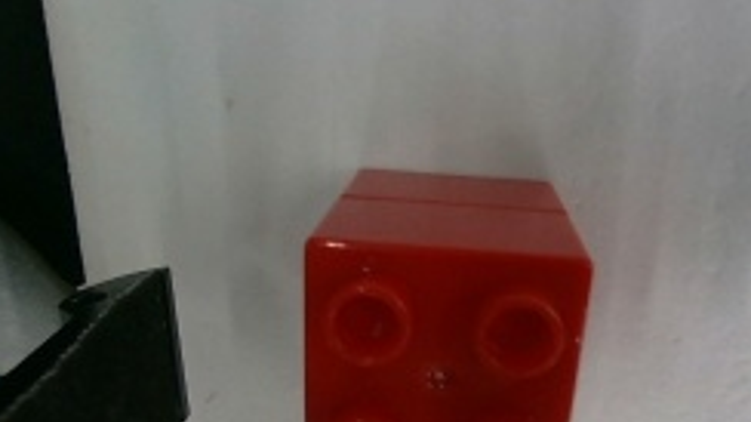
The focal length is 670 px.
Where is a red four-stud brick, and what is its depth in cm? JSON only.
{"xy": [438, 349], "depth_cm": 7.5}
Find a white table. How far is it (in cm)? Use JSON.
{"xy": [690, 84], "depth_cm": 10.3}
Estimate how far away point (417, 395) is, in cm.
7.7
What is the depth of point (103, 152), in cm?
10.9
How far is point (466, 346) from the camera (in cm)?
7.4
